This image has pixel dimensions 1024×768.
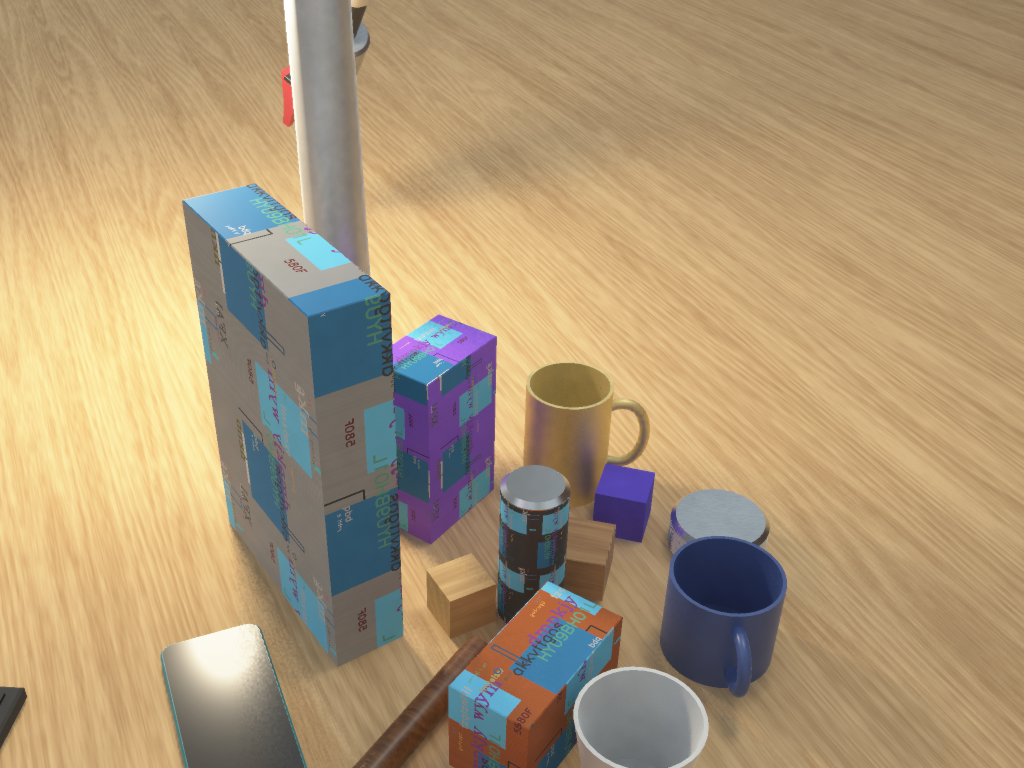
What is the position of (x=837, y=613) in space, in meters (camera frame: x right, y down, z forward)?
(0.268, 0.189, 0.930)

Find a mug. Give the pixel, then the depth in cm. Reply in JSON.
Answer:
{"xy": [721, 635], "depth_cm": 83.0}

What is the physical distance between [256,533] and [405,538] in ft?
0.429

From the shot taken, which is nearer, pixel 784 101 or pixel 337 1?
pixel 337 1

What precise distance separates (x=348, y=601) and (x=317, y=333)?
23.5 cm

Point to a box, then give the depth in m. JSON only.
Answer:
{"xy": [302, 413], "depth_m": 0.757}

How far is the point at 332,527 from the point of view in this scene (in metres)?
0.793

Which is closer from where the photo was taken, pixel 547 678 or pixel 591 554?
pixel 547 678

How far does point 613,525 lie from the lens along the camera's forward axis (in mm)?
954

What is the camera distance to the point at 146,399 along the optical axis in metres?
1.162

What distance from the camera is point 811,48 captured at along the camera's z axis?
223.8 centimetres

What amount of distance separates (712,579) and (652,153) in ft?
3.251

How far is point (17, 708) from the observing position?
81.8cm

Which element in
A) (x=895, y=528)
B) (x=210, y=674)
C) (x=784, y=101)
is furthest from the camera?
(x=784, y=101)

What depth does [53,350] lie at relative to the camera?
4.055ft

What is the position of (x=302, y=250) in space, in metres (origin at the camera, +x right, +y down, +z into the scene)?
(-0.143, -0.091, 0.770)

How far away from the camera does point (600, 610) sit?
0.811m

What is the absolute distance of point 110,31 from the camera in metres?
2.214

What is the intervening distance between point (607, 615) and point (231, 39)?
5.672 ft
